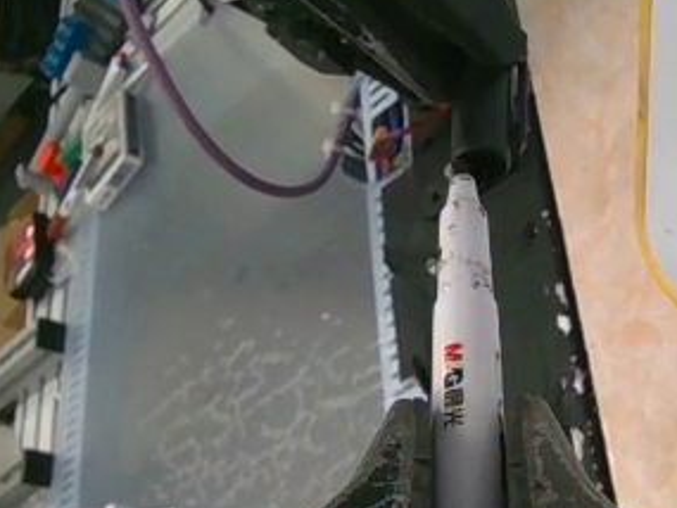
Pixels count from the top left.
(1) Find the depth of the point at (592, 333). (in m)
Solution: Around 0.470 m.
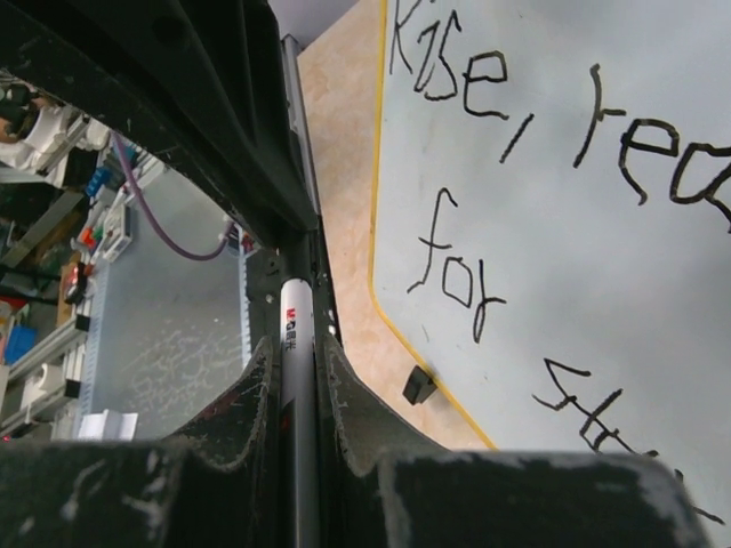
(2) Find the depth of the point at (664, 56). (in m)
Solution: Around 0.165 m.
